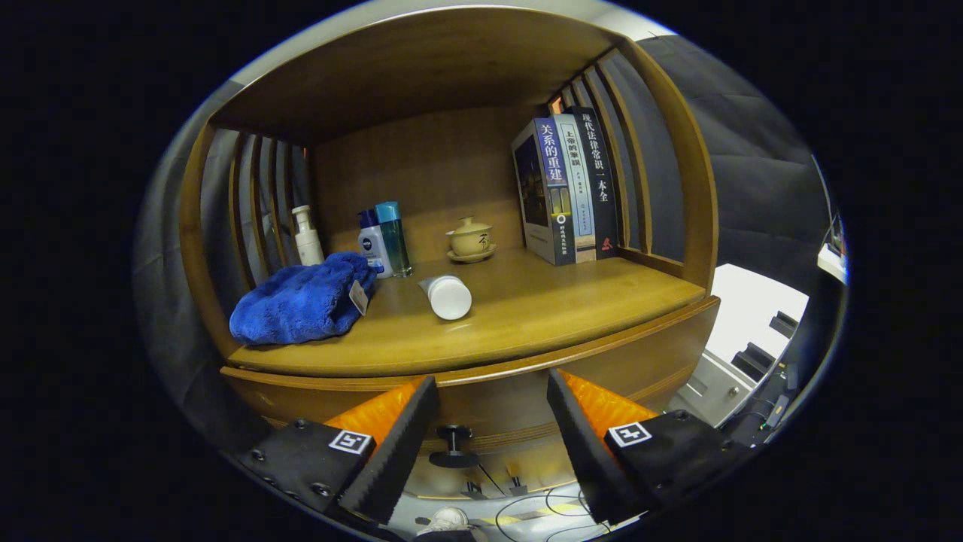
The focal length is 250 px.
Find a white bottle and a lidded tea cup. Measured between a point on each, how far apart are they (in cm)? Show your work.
White bottle: pixel (447, 295), depth ≈ 20.6 cm
Lidded tea cup: pixel (471, 239), depth ≈ 38.5 cm
Offset in the image plane ≈ 8.9 cm
Depth offset = 38.5 − 20.6 = 17.9 cm
Distance = √(offset in the image plane² + depth offset²) = √(8.9² + 17.9²) = 20.0 cm
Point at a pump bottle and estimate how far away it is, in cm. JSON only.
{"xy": [308, 237], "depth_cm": 36.7}
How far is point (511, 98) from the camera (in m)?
0.375
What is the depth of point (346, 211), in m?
0.414
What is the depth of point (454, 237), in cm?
38.4
